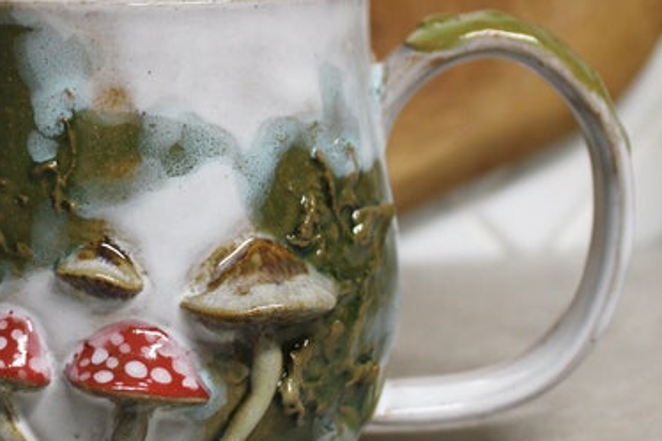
the mug handle at column 604, row 227 z distance from camera	45.8 centimetres
the sculpted mushroom at column 261, row 321 camera distance	42.1 centimetres
estimated 3D distance, the red mushroom cap at column 137, row 365 to the ceramic mug at column 169, row 229	2.4 centimetres
the ceramic mug at column 169, row 229 depth (from camera)	42.4 centimetres
the red mushroom cap at column 137, row 365 camera range	41.8 centimetres
the spot at column 170, row 208 observed depth	42.4 centimetres
estimated depth of the spot at column 216, row 424	42.9 centimetres
